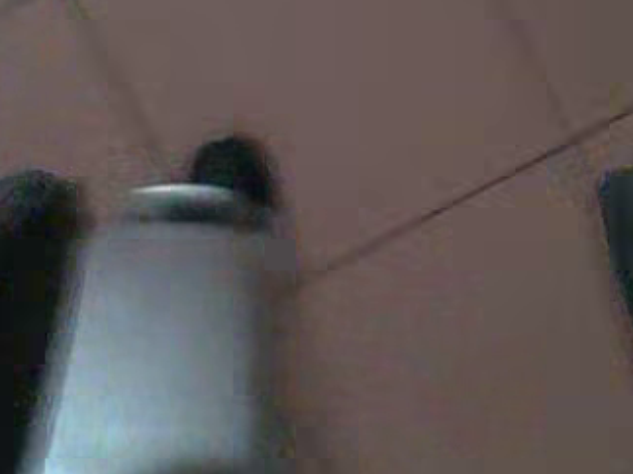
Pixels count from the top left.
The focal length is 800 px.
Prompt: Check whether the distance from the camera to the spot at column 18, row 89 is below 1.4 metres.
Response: Yes.

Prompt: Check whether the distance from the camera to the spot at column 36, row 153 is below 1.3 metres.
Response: Yes.

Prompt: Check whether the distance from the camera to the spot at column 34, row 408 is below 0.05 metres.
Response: No.

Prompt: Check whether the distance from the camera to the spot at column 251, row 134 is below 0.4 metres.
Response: No.

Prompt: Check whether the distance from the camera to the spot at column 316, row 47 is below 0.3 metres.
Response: No.

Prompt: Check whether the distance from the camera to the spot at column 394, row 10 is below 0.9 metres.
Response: Yes.

